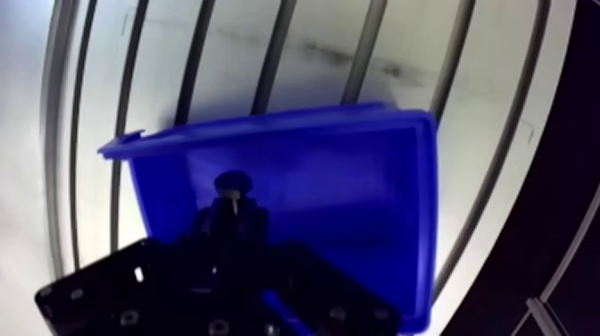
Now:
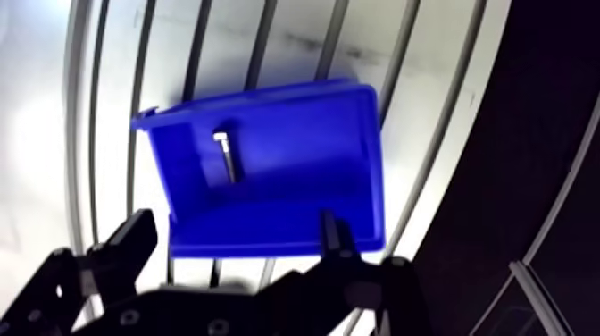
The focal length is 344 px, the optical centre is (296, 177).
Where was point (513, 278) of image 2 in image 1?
[530, 314]
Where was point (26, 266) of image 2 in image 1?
[9, 293]
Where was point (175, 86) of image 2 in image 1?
[167, 105]
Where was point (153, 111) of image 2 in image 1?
[137, 135]
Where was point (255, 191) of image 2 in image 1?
hidden
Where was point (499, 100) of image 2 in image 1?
hidden
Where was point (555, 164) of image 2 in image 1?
[576, 198]
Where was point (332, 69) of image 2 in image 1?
[364, 89]
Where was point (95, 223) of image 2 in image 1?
[78, 258]
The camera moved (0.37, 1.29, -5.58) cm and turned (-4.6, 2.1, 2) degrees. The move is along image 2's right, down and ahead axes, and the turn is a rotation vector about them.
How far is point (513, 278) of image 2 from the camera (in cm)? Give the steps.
Same point in image 1: (530, 314)
Lens distortion: too large to triangulate
Depth ≈ 135.9 cm
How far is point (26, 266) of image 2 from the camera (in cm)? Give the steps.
Same point in image 1: (9, 293)
Lens distortion: too large to triangulate
Depth ≈ 37.0 cm
